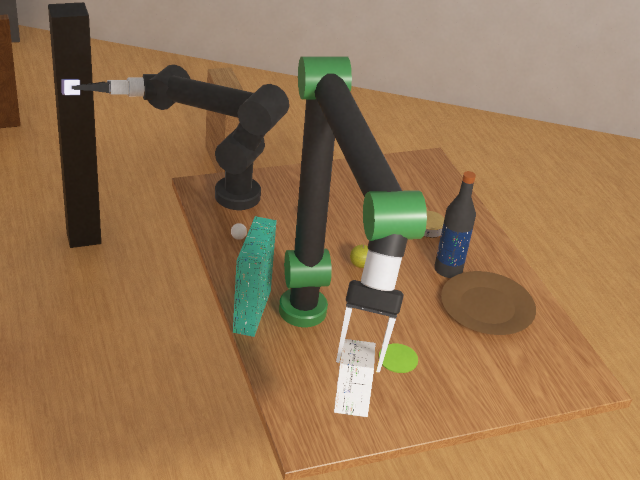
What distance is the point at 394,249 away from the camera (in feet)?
5.918

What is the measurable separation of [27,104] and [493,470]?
9.441 feet

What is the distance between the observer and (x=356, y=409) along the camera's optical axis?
179.3cm

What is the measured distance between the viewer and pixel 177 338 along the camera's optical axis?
364.6 centimetres

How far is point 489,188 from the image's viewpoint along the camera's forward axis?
460.8 centimetres

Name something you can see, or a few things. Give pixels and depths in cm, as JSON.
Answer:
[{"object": "coaster", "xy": [399, 358], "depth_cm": 233.0}]

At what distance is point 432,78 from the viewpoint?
5.127 m

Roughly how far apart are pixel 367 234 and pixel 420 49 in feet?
11.091

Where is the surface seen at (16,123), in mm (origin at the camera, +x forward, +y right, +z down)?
(4633, -1416, -543)

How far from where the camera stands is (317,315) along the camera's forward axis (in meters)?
2.378

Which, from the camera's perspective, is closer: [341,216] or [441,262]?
[441,262]

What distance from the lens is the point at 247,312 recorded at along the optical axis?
90.71 inches

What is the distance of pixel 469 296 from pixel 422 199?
2.585 ft

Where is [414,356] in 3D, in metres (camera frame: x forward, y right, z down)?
(2.340, 0.223, 0.275)

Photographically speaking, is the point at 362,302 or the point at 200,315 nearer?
the point at 362,302

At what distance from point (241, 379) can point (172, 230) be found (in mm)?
891

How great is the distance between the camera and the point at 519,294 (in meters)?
2.544

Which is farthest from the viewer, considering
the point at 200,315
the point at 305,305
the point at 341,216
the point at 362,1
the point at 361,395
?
the point at 362,1
